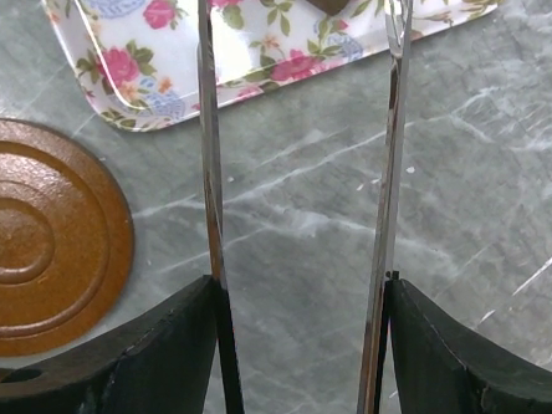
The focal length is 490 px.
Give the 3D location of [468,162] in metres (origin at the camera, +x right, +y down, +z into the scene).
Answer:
(0.106, -0.025, 0.262)

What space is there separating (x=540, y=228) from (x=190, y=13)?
22.2cm

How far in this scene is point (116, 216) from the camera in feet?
0.762

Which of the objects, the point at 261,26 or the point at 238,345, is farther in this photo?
the point at 238,345

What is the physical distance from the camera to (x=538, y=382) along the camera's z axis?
6.7cm

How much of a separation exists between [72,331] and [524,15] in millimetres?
282

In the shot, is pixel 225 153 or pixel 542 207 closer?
pixel 225 153

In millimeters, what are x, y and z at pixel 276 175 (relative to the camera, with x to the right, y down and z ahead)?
(1, -16, 251)

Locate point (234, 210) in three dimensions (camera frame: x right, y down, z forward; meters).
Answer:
(-0.021, 0.002, 0.250)

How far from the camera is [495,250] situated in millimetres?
272

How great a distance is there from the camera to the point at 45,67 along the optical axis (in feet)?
0.757

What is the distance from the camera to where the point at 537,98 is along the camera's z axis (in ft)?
0.858

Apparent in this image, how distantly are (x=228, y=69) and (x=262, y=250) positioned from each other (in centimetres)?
9.1

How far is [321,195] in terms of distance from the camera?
0.836 feet

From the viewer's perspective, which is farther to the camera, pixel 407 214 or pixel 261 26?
pixel 407 214

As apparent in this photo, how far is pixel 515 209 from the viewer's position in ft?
0.885

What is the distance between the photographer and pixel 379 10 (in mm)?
241

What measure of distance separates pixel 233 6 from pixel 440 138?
0.408 ft

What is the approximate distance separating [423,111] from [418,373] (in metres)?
0.185

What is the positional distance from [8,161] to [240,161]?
0.335ft

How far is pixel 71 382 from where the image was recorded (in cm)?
6.9
